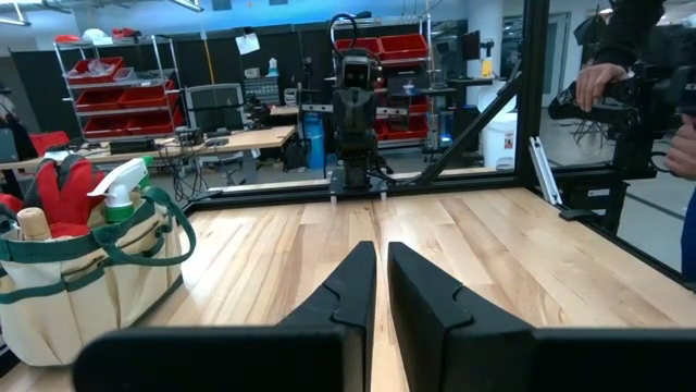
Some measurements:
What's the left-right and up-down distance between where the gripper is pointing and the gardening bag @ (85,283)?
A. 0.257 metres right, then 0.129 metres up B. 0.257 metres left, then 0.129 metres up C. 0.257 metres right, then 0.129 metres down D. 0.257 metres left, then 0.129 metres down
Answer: D.
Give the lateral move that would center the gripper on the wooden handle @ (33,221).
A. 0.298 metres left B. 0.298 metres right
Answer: A.
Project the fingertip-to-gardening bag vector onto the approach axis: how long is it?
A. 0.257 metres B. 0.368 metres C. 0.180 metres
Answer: C.
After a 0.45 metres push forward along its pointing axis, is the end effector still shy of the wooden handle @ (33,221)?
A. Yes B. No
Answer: B.
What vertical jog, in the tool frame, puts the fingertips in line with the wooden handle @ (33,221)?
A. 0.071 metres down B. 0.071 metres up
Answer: A.
